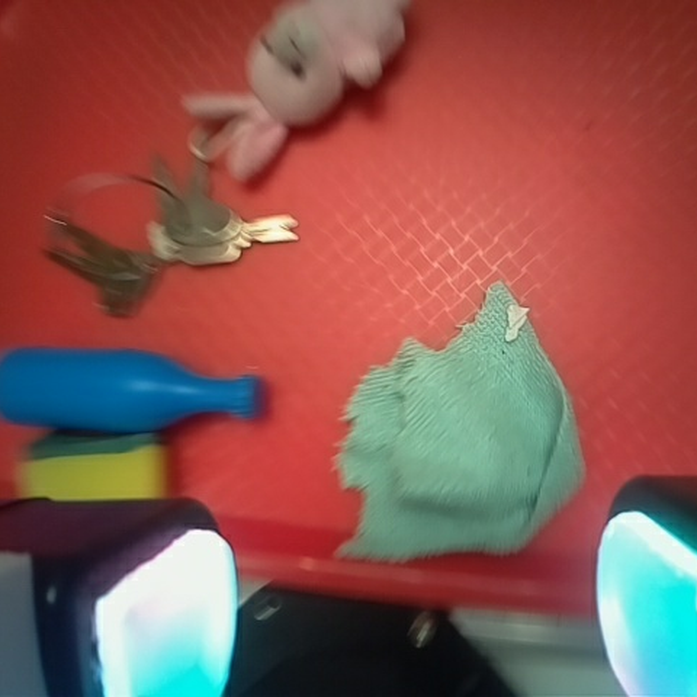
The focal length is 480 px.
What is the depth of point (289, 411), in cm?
19.7
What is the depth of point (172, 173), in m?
0.205
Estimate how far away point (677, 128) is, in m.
0.199
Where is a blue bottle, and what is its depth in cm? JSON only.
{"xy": [54, 388], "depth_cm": 18.4}
